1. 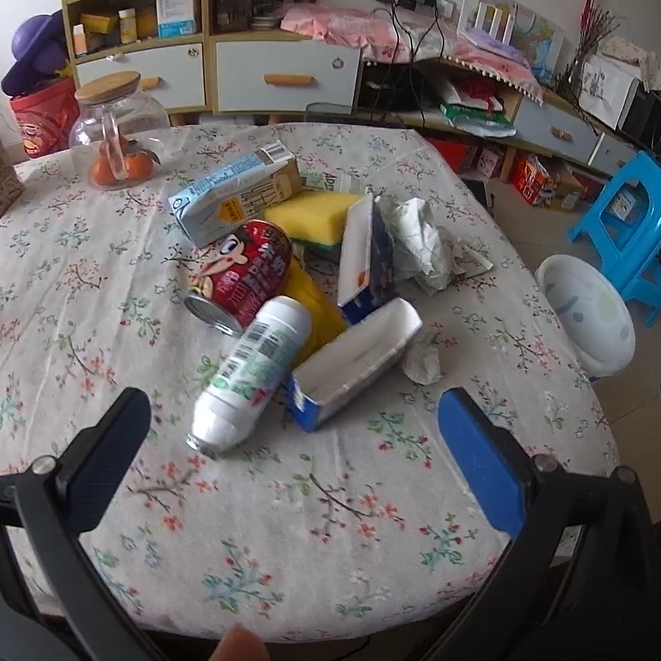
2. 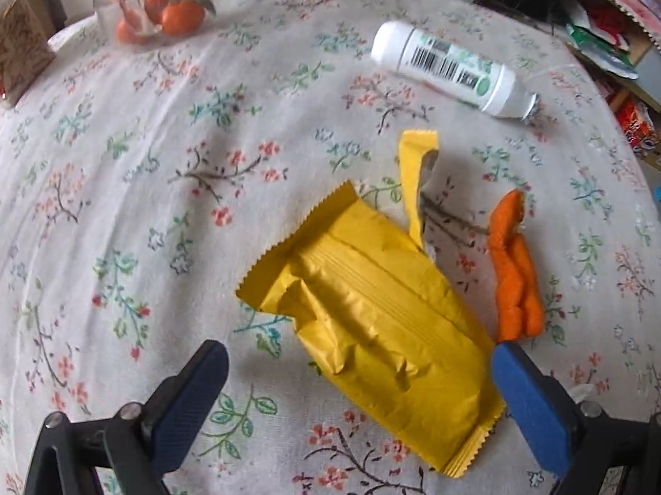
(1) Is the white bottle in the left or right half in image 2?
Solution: right
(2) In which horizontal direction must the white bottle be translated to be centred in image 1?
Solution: right
